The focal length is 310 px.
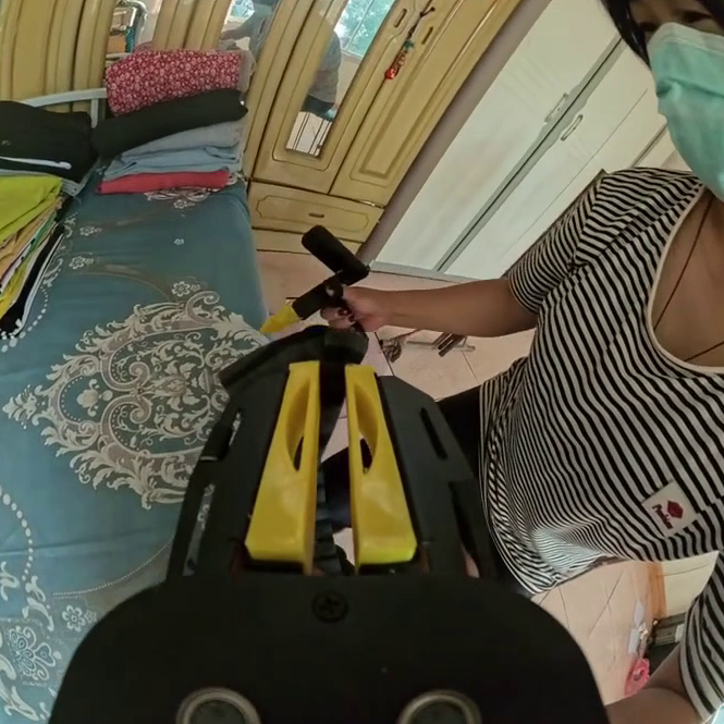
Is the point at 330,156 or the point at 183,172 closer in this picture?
the point at 183,172

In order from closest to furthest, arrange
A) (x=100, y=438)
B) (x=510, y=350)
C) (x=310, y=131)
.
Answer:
(x=100, y=438), (x=310, y=131), (x=510, y=350)

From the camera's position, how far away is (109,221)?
0.55 m

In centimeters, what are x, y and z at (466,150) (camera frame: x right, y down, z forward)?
(53.5, -103.2, 126.8)

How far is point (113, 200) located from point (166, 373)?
58.3 cm

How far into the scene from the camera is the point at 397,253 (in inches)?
71.93

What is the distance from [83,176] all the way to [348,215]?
1.27m

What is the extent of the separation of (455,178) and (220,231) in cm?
128.3

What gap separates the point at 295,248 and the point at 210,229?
101.0cm

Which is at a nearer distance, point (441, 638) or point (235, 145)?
point (441, 638)

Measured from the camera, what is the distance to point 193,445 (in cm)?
41.1

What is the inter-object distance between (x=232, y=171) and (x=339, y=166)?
72.5cm

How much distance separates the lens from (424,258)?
1969mm

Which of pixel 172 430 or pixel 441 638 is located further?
pixel 172 430

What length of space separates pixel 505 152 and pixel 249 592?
190.3cm

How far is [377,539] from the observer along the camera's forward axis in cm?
6.3

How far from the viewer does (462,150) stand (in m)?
1.26

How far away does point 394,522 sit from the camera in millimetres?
67

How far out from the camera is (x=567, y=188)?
5.542 feet

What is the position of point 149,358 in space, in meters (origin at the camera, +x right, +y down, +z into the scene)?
(-0.364, -0.009, 0.447)

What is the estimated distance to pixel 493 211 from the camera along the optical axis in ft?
5.68

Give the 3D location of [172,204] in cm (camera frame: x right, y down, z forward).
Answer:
(-50.3, -44.1, 67.1)

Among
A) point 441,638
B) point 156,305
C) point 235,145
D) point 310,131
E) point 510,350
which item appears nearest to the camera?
point 441,638
